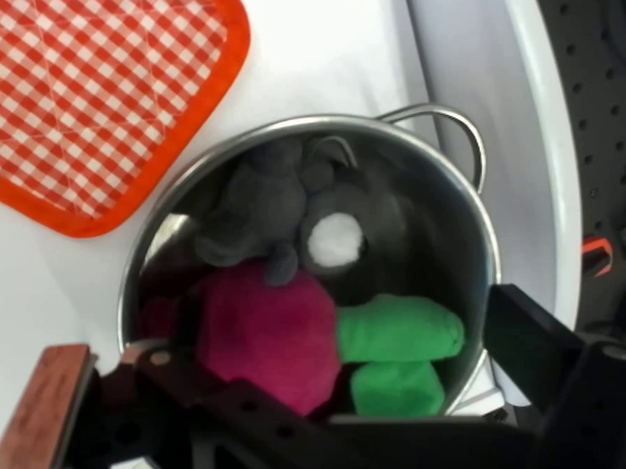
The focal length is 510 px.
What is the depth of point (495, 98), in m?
0.171
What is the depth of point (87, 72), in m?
0.182
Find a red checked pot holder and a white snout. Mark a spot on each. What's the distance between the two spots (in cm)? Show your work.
Red checked pot holder: pixel (54, 105), depth ≈ 18.2 cm
White snout: pixel (334, 240), depth ≈ 17.9 cm
Offset across the image ≈ 11.0 cm
Depth offset = 18.2 - 17.9 = 0.3 cm
Straight-line distance = √(offset across the image² + depth offset²) = √(11.0² + 0.3²) = 11.0 cm
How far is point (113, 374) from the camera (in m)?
0.118
